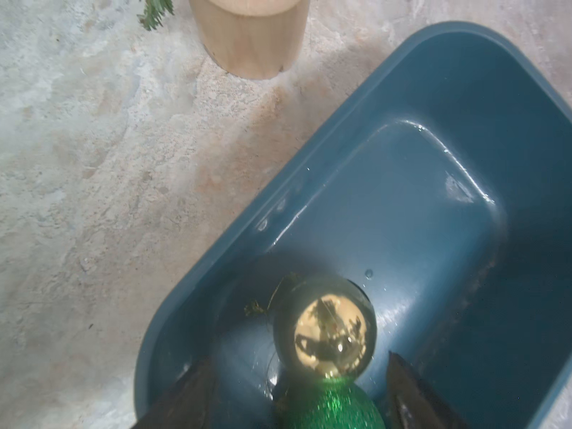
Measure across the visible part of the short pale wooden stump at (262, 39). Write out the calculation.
Actual span: about 6.4 cm
Endpoints: (201, 39), (302, 39)
Span in pixels = 302 - 201 = 101 px
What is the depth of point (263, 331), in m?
0.16
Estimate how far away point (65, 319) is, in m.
0.14
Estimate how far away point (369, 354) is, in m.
0.12
